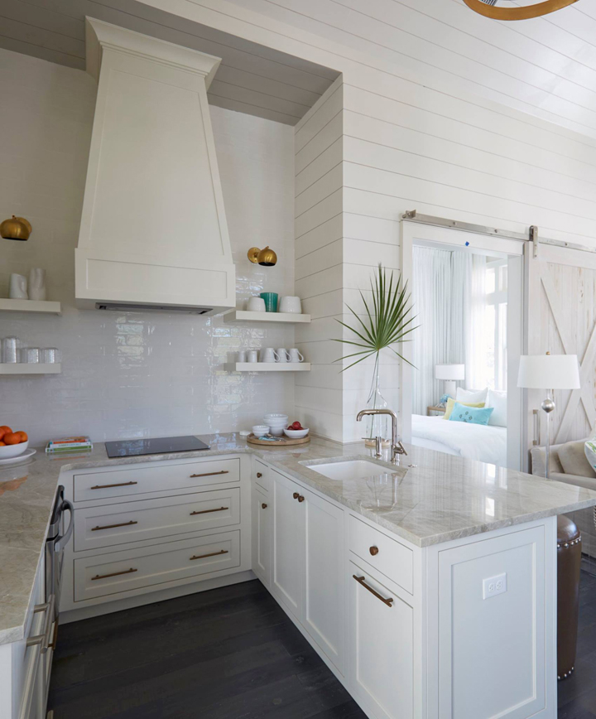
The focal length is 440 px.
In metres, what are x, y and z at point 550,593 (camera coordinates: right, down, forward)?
(0.93, 0.86, 1.63)

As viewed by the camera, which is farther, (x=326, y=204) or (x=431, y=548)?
(x=326, y=204)

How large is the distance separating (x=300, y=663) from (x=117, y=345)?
212cm

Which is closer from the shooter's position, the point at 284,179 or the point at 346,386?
the point at 346,386

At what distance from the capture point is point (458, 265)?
7.14 m

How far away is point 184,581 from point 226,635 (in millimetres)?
463

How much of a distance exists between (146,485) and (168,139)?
2.05m

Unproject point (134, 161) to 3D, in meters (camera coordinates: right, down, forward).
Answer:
(-0.95, -1.14, 2.57)

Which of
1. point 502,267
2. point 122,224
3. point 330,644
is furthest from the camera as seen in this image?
point 502,267

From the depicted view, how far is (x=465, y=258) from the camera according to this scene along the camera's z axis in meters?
6.93

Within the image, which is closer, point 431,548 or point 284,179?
point 431,548

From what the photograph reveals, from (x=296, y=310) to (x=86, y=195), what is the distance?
59.5 inches

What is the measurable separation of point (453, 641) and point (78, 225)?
2.96 meters

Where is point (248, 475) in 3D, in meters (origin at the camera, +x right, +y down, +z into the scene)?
(-0.31, 0.73, 2.78)

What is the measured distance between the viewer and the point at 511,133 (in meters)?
3.48

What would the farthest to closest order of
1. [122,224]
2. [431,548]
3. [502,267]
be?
[502,267]
[122,224]
[431,548]

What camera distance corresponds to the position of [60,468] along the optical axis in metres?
2.25

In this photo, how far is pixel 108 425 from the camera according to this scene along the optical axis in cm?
291

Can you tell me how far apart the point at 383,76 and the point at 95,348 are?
8.65 ft

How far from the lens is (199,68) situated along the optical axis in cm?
275

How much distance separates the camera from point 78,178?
2.86m

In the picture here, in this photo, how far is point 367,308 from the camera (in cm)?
287

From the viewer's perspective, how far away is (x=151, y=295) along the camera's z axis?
2.54 m
